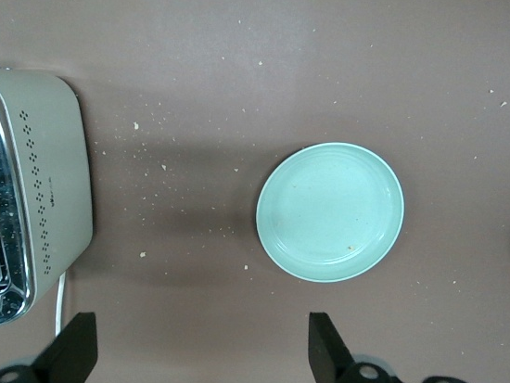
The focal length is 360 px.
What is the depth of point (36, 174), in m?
0.344
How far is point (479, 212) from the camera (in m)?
0.510
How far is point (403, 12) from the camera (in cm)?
44.3
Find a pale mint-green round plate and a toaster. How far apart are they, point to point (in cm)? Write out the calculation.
Pale mint-green round plate: pixel (331, 205), depth ≈ 50.0 cm
Toaster: pixel (10, 194), depth ≈ 31.3 cm
Difference across the image ≈ 33.6 cm
Depth difference = 50.0 - 31.3 = 18.7 cm
Total distance = sqrt(difference across the image^2 + depth difference^2) = sqrt(33.6^2 + 18.7^2) = 38.5 cm
